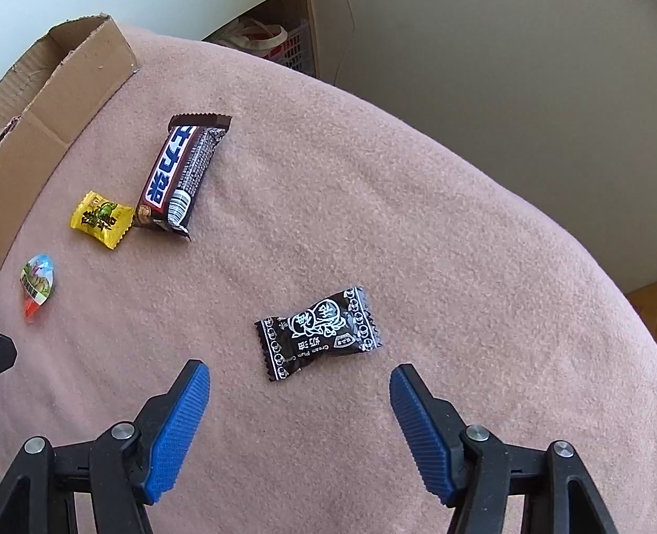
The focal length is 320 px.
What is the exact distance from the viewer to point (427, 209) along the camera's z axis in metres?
0.157

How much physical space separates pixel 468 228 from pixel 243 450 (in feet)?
0.497

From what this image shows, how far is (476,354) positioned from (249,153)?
0.157 metres

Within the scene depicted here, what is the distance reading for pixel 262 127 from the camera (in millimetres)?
177

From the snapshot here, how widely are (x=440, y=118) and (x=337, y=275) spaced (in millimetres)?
604

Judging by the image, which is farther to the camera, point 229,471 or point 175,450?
point 229,471

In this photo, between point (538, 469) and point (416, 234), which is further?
point (416, 234)

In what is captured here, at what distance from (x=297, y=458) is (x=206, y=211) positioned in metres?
0.131

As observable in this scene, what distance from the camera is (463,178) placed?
162mm

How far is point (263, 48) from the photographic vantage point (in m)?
0.551

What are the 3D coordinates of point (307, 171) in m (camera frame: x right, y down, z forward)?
(-0.010, -0.050, 0.165)

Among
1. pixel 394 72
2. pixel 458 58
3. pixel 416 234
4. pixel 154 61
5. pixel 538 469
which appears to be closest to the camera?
pixel 538 469

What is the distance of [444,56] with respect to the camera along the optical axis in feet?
1.528

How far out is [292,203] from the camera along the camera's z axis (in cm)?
16.0

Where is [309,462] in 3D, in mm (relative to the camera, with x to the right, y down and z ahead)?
(-7, 86, 125)

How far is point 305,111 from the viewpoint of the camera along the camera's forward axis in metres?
0.178

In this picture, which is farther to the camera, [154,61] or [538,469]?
[154,61]

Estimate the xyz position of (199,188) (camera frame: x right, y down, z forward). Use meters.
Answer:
(-0.070, -0.044, 0.165)

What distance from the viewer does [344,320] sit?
0.445 feet

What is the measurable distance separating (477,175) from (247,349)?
15.2 centimetres

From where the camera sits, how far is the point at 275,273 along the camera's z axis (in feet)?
0.494

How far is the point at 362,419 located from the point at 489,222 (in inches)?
4.51

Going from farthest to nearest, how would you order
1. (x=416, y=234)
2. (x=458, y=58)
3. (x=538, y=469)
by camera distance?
(x=458, y=58), (x=416, y=234), (x=538, y=469)
